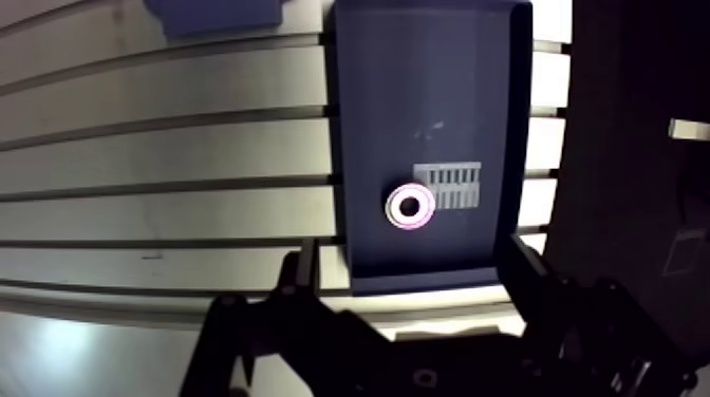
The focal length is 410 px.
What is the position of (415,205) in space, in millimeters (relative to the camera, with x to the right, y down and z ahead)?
(55, 2, 289)

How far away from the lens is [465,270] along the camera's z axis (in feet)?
0.982

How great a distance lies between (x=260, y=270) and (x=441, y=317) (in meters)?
0.161

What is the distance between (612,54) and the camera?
3.706 ft

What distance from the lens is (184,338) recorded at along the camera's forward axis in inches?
13.31

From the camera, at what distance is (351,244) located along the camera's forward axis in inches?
10.95

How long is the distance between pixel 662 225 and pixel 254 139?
1.928 meters

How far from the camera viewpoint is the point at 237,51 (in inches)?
9.99

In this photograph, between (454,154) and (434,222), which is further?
(434,222)

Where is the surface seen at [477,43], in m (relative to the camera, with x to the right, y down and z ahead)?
(0.092, -0.106, 0.246)

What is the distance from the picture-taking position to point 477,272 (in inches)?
11.79

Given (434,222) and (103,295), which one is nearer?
(434,222)

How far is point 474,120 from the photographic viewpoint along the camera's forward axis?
0.268 meters

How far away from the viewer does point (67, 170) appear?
28.2cm

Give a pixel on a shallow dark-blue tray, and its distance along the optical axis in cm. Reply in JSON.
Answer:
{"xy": [365, 94], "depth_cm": 26.0}

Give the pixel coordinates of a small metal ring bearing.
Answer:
(409, 208)

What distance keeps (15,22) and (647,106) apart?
1.765 metres

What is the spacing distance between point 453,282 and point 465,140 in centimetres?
10.8

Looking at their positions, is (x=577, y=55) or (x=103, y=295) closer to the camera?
(x=103, y=295)
